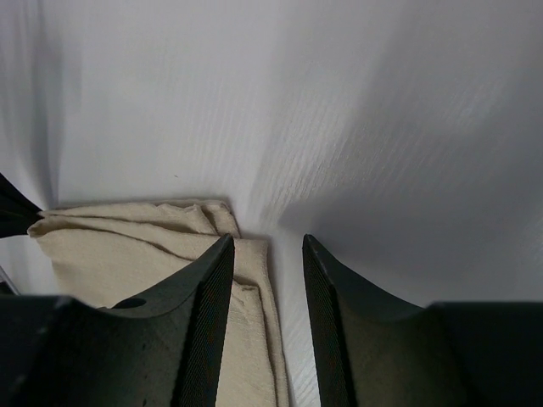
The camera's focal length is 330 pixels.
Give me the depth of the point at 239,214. about 0.168 metres
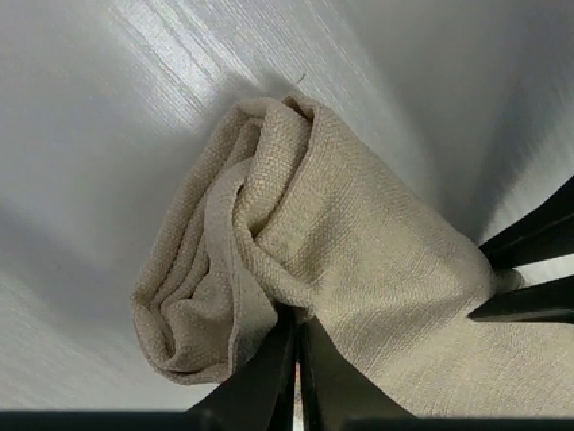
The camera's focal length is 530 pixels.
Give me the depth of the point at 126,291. about 0.140 metres
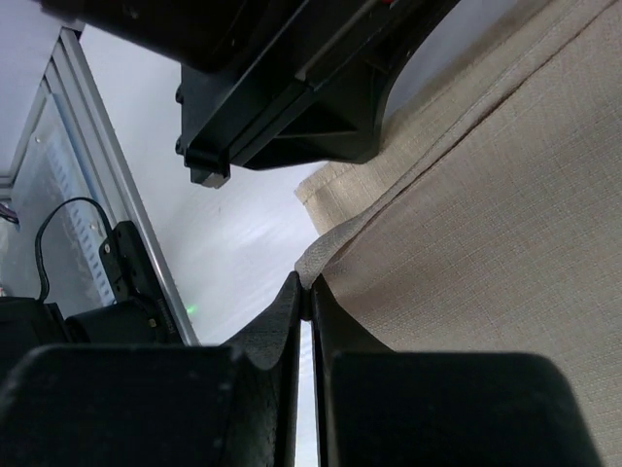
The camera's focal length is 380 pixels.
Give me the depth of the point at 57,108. about 0.407 metres
